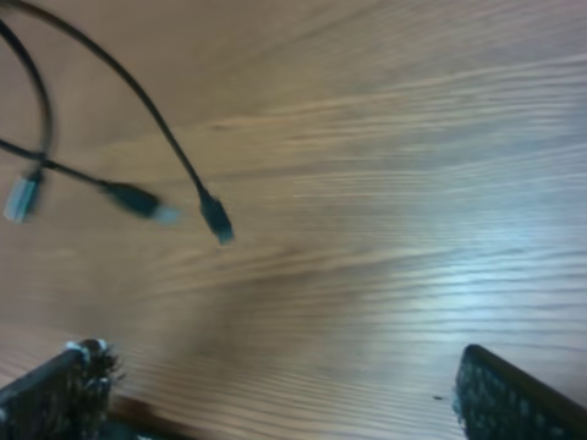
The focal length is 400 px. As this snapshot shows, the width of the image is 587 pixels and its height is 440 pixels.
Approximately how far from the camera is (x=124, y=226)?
54.4 cm

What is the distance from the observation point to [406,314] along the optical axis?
34.3 cm

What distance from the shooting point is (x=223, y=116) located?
0.497 m

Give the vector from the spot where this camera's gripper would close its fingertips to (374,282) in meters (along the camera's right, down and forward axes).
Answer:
(0.075, 0.023, 0.267)

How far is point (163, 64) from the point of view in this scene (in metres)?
0.577

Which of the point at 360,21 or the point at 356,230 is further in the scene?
the point at 360,21

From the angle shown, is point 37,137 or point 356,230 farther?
point 37,137

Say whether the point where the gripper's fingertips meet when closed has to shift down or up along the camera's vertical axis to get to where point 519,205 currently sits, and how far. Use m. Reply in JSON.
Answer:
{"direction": "up", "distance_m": 0.046}

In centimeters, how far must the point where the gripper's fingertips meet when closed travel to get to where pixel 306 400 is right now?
30.7

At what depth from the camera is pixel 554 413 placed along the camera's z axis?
0.062 metres

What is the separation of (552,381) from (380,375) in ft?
0.415

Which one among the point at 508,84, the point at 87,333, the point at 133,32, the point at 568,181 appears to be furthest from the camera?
the point at 133,32

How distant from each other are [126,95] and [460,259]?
53.1cm

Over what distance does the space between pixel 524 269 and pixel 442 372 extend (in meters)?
0.104

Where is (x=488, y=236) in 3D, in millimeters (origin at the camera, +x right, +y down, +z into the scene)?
(160, 14, 325)

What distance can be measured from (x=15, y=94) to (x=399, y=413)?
2.953 ft

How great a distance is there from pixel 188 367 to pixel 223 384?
0.167 feet

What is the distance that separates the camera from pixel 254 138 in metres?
0.464

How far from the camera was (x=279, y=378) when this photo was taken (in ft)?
1.273

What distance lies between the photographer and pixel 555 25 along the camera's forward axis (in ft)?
1.092

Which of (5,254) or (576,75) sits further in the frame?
(5,254)

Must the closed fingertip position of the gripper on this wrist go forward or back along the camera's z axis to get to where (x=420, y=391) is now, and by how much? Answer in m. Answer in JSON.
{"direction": "forward", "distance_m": 0.231}

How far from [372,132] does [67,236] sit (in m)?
0.486

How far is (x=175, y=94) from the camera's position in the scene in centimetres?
54.9

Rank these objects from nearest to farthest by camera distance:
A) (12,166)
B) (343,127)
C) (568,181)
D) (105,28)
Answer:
(568,181) → (343,127) → (105,28) → (12,166)

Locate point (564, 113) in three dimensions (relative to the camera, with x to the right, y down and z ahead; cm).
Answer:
(21.7, -8.6, 31.6)

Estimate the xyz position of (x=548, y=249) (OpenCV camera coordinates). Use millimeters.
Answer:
(195, 23, 303)
